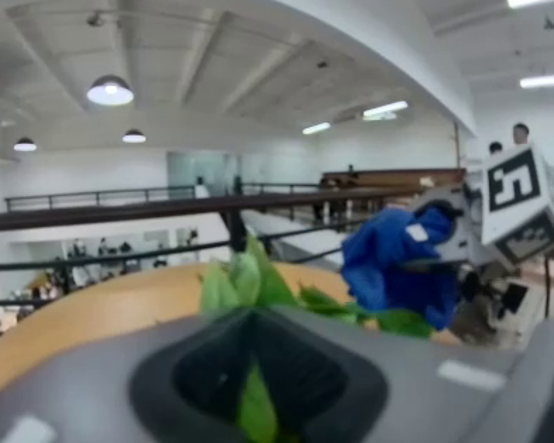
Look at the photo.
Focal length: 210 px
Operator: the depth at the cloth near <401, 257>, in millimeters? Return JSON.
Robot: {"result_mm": 233}
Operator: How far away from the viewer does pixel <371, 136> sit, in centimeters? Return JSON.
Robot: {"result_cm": 625.9}
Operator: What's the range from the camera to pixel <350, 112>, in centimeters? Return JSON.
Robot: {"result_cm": 600.6}
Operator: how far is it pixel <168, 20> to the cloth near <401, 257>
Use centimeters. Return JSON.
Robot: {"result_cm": 405.3}
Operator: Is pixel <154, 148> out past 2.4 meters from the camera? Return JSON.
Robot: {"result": true}
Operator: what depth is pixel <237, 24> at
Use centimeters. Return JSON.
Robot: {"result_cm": 251.5}
